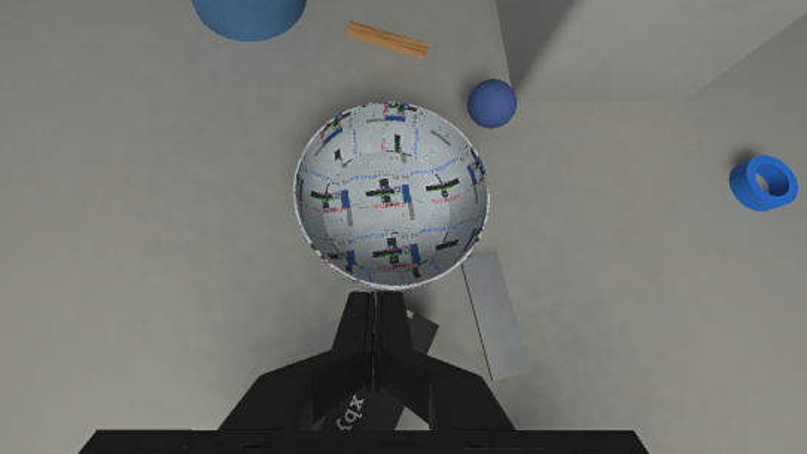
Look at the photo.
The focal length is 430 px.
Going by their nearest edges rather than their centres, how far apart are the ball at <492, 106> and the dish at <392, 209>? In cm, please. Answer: Approximately 4.1 centimetres.
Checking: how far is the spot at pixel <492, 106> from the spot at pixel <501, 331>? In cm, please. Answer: Approximately 18.3 centimetres.
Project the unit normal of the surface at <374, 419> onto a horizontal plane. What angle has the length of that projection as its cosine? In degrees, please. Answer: Approximately 90 degrees.
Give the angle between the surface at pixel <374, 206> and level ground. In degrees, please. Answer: Approximately 0 degrees.
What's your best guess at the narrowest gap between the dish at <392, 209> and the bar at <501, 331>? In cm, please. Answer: Approximately 1.4 centimetres.
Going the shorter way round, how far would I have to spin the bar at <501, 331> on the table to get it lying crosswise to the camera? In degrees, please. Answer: Approximately 77 degrees.
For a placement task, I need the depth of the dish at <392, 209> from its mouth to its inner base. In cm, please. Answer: Approximately 5.2 centimetres.
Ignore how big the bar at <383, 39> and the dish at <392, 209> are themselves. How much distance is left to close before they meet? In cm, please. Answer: Approximately 9.1 centimetres.
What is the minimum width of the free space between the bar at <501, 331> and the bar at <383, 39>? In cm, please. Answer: Approximately 19.6 centimetres.
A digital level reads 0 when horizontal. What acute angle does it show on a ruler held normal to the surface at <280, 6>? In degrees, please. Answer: Approximately 0 degrees.
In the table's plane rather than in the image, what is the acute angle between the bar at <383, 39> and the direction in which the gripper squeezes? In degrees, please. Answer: Approximately 16 degrees.
